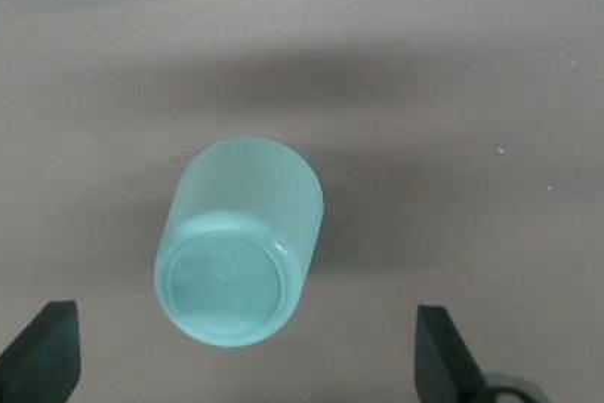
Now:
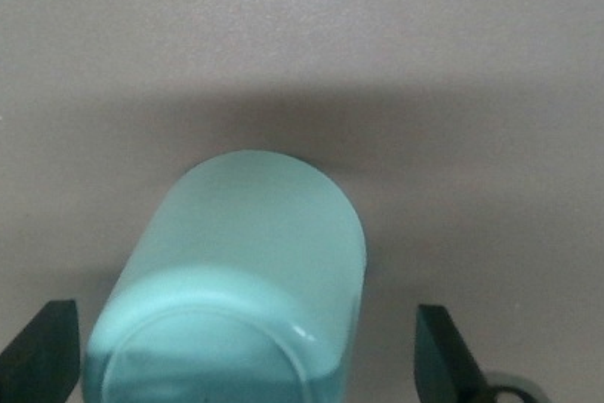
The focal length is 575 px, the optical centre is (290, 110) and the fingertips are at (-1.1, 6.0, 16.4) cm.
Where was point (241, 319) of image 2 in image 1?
[245, 240]
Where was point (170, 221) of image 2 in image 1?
[194, 184]
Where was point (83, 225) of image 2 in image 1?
[127, 190]
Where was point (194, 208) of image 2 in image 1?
[209, 175]
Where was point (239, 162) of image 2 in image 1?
[237, 144]
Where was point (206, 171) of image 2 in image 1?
[214, 151]
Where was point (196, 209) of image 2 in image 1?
[210, 176]
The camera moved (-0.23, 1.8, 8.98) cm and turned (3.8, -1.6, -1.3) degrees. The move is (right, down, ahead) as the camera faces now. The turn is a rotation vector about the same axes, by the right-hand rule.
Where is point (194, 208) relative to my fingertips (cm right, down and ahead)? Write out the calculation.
Match in image 1: (209, 175)
Lens distortion: small
Without the rotation = (209, 175) rotated by (-3.8, 1.6, 1.3) degrees = (223, 212)
Shift in x = 223 - 194 = 29 px
Pixels from centre = 223 - 290 = -67 px
Depth = (focal length × move right - pixels from centre × move ahead) / shift = (575 × (-0.23) - (-67) × 8.98) / 29 = (-132.25 - (-601.66)) / 29 = 469.41 / 29 = 16.2 cm
Right of the camera = (x - centre x) × depth / focal length = (194 - 290) × 16.2 / 575 = -2.7 cm
Down from the camera = (y - centre y) × depth / focal length = (208 - 110) × 16.2 / 575 = 2.8 cm
From the fingertips = (right, down, depth) - fingertips = (-2.7, 2.8, 16.2) - (-1.1, 6.0, 16.4) = (-1.6, -3.2, -0.2) cm
Between the fingers? no
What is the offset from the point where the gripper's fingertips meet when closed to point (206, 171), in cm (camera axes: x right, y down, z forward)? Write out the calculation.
Match in image 1: (214, 151)
Lens distortion: small
Without the rotation = (214, 151) rotated by (-3.8, 1.6, 1.3) degrees = (228, 188)
Shift in x = 228 - 206 = 22 px
Pixels from centre = 228 - 290 = -62 px
Depth = (focal length × move right - pixels from centre × move ahead) / shift = (575 × (-0.23) - (-62) × 8.98) / 22 = (-132.25 - (-556.76)) / 22 = 424.51 / 22 = 19.3 cm
Right of the camera = (x - centre x) × depth / focal length = (206 - 290) × 19.3 / 575 = -2.8 cm
Down from the camera = (y - centre y) × depth / focal length = (171 - 110) × 19.3 / 575 = 2.0 cm
From the fingertips = (right, down, depth) - fingertips = (-2.8, 2.0, 19.3) - (-1.1, 6.0, 16.4) = (-1.7, -4.0, 2.9) cm
Between the fingers? no
